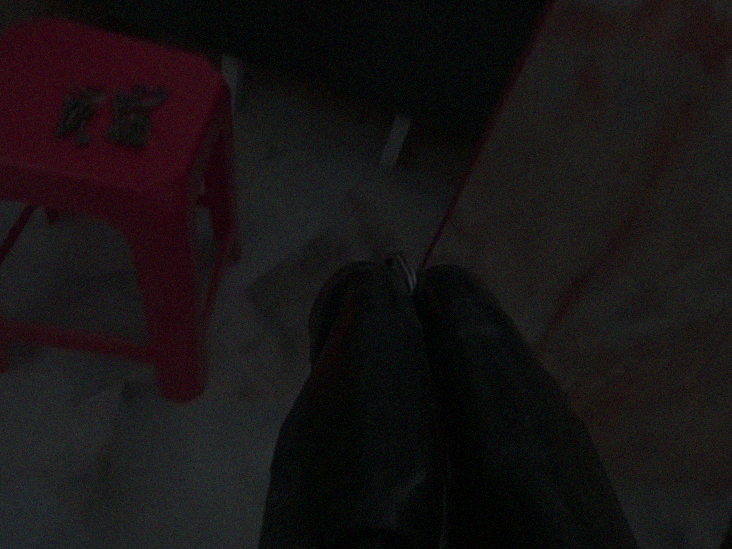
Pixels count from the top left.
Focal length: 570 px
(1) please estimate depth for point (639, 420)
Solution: 65.5 cm
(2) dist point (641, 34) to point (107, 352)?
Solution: 77.8 cm
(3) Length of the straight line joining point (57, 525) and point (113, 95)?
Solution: 57.9 cm
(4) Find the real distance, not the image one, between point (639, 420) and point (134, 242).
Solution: 62.2 cm
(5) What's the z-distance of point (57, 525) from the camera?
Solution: 80.5 cm
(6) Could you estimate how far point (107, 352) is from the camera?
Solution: 83.4 cm
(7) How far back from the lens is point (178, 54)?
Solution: 75.0 cm
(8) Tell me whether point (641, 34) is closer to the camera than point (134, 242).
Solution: Yes
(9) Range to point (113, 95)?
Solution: 67.2 cm
